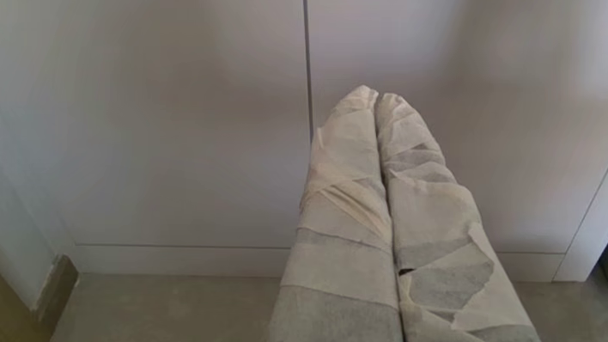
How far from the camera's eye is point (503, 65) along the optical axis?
0.728 metres

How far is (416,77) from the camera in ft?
2.459

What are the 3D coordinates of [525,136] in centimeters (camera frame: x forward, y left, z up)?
(82.3, -32.4, 5.2)

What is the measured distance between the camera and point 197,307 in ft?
3.639

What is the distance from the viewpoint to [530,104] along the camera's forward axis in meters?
0.776

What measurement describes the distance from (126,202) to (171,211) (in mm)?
75

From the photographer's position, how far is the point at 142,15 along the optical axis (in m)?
0.690

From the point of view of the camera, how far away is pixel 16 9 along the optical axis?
0.687 meters

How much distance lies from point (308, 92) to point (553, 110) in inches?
13.54

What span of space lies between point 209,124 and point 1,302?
43.6 cm

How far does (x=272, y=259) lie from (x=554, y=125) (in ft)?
1.824

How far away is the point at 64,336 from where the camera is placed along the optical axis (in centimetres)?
107.7

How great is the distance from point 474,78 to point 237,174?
1.291 feet

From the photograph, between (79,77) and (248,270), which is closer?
(79,77)

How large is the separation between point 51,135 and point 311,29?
1.404ft

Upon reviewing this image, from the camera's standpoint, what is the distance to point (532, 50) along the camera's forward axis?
707mm

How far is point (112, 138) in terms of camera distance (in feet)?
2.811

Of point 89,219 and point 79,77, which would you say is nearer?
point 79,77

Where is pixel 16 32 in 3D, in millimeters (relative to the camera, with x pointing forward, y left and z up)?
(712, 357, 173)

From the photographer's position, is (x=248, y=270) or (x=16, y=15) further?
(x=248, y=270)

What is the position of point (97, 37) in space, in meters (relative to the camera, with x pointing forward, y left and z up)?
(0.717, 0.259, 0.169)
